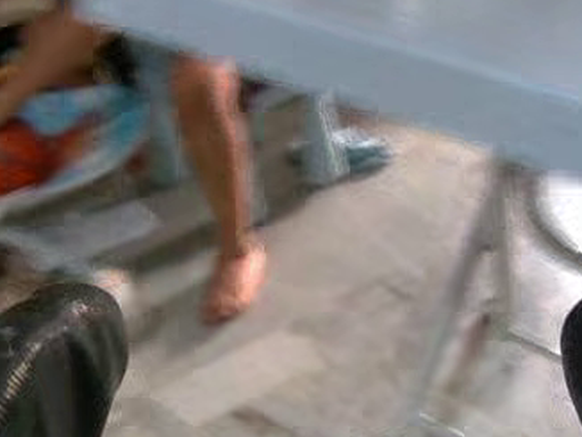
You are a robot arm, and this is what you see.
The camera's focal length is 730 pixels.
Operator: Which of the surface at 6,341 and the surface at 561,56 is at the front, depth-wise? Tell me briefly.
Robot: The closer one is the surface at 6,341.
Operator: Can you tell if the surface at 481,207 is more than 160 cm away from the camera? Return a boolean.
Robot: false
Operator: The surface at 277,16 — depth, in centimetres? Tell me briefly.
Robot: The surface at 277,16 sits about 43.1 cm away.
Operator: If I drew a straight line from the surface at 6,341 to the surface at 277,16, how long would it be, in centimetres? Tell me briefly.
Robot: Best guess: 38.0 cm.
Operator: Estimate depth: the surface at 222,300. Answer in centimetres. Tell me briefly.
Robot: About 119.9 cm from the camera.
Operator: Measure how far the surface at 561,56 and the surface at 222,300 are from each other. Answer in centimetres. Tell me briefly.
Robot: Looks like 89.1 cm.
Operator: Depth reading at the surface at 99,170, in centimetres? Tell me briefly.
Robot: Its depth is about 105.8 cm.
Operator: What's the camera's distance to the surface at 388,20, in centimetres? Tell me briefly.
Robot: 42.1 cm or so.
